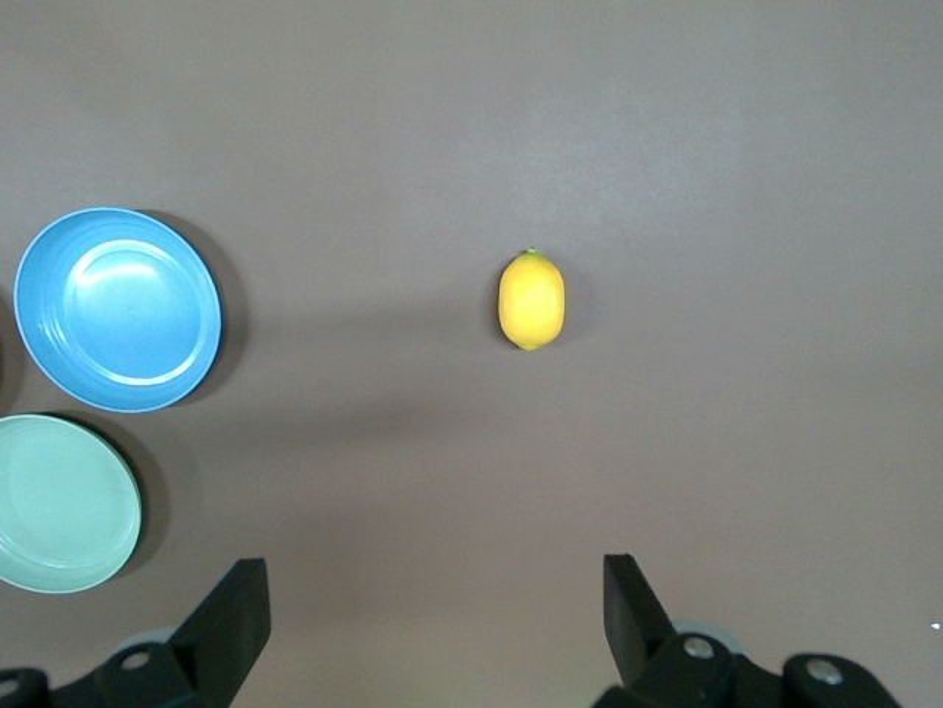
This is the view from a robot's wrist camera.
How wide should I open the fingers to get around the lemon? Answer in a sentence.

Side to side, the width of the lemon is about 0.060 m.

